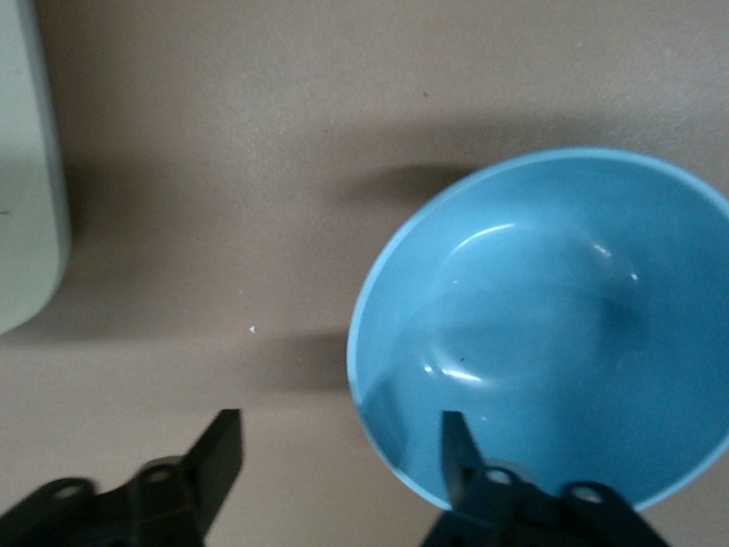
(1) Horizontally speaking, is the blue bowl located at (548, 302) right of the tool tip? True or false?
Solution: true
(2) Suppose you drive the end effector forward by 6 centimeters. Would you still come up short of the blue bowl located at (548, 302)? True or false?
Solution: false
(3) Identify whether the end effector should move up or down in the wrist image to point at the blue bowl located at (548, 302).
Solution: Shift up, then it points at the blue bowl located at (548, 302).
